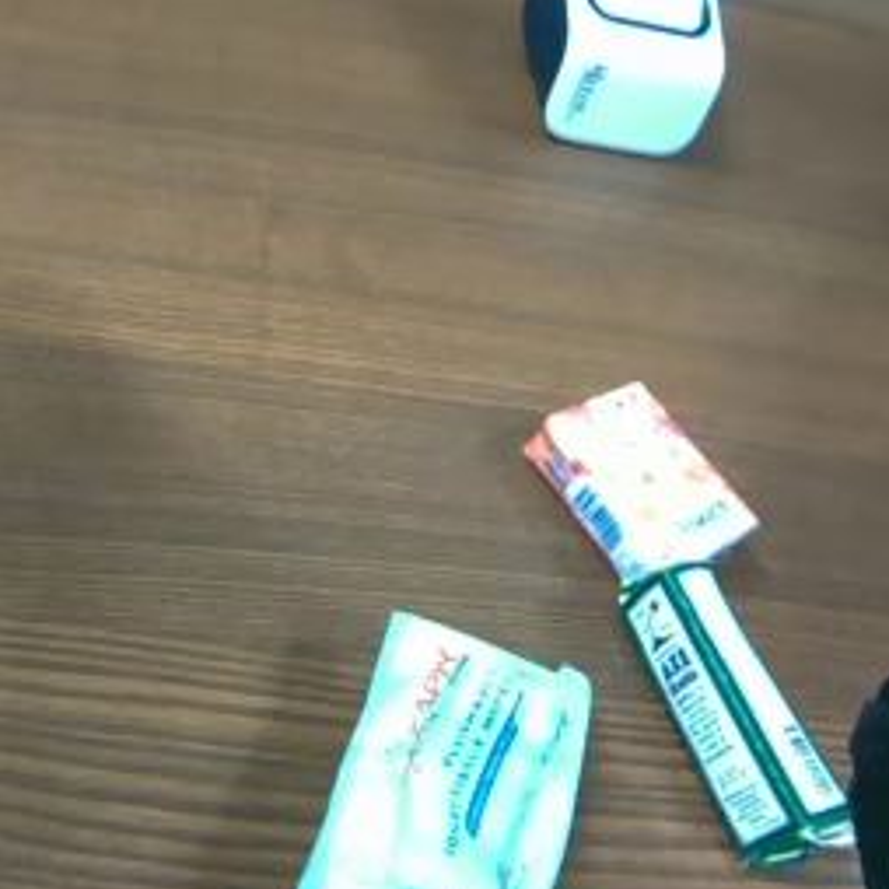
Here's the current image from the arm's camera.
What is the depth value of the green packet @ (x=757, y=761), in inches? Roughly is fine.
14 in
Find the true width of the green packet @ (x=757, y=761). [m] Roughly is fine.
0.04 m
